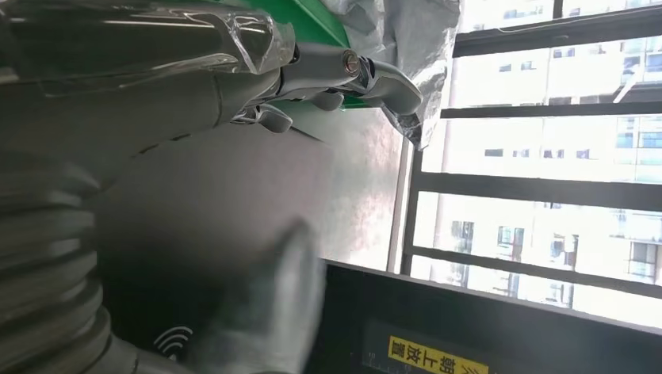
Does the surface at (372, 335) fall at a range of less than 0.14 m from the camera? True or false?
false
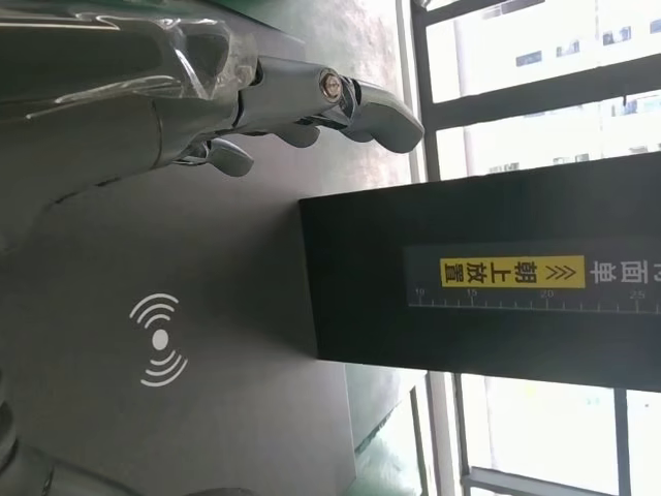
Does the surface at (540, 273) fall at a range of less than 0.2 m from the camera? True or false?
false
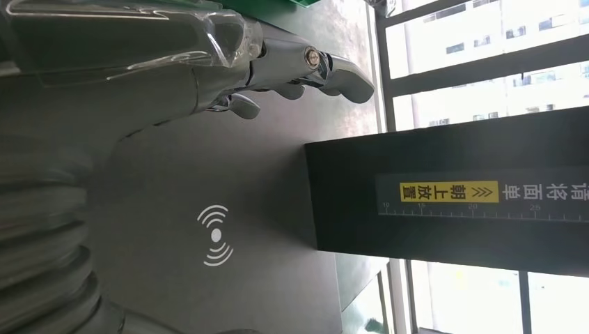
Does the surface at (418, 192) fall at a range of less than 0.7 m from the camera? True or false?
true
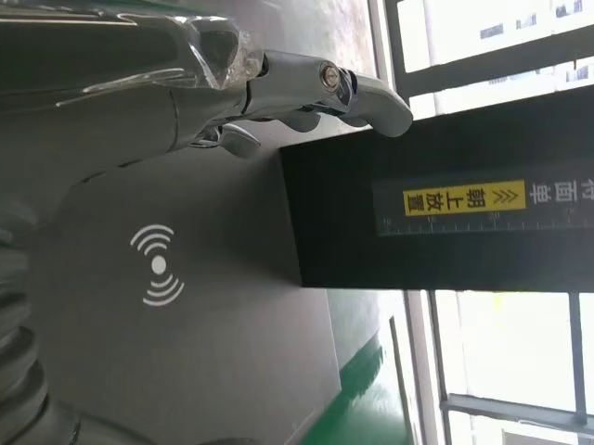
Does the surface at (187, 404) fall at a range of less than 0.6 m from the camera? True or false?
true
